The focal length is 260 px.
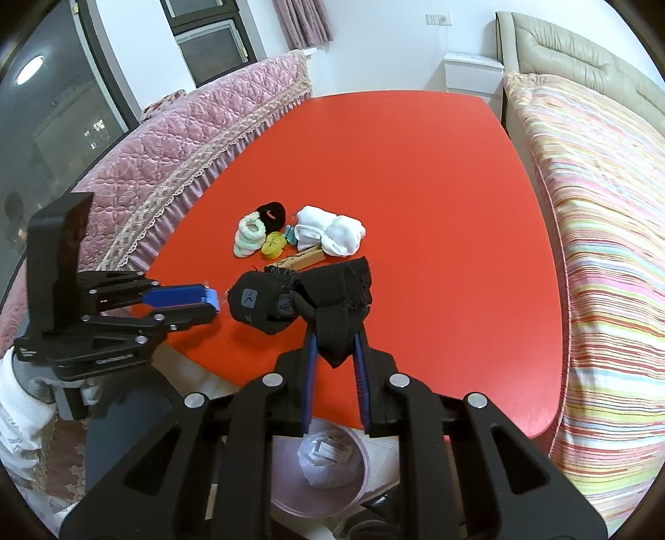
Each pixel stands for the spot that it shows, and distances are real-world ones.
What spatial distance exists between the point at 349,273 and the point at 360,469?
1.810 feet

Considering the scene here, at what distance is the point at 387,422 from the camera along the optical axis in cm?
6.5

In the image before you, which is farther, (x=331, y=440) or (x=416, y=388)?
(x=331, y=440)

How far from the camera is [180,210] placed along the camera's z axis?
42.8cm

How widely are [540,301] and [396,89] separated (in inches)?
75.98

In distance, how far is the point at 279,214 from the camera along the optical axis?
0.945 feet

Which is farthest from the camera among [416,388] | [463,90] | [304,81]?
[463,90]

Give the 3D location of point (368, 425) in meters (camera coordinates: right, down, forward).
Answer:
(0.011, 0.048, 0.067)

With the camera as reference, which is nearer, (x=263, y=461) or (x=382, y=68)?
(x=263, y=461)

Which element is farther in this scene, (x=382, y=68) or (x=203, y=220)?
(x=382, y=68)

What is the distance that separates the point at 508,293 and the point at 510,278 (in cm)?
1.6

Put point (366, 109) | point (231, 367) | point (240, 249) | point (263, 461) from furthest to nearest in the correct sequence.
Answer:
point (366, 109), point (240, 249), point (231, 367), point (263, 461)

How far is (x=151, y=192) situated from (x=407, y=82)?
182.7cm

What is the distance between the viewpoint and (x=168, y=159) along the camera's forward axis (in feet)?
1.200

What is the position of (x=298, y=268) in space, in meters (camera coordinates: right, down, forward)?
(-0.034, -0.001, 0.253)

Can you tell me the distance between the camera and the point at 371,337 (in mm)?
198

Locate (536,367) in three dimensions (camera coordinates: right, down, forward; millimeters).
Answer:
(161, 77, 143)

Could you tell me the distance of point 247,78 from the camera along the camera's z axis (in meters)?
0.441

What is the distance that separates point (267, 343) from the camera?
0.216 m

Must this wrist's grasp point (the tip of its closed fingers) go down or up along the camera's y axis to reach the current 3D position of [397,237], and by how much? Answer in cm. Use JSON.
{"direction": "up", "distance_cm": 7.0}

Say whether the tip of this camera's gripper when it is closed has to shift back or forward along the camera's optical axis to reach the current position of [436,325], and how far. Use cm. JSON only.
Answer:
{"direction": "forward", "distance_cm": 6.1}

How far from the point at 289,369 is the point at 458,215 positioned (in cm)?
24.4

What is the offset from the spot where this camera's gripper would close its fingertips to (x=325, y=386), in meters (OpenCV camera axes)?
(-0.006, 0.053, 0.053)

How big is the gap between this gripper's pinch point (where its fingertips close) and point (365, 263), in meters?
0.045

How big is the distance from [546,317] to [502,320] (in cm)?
4.8

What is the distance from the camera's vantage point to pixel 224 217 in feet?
1.155

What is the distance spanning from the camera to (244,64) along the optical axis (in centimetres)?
116.1
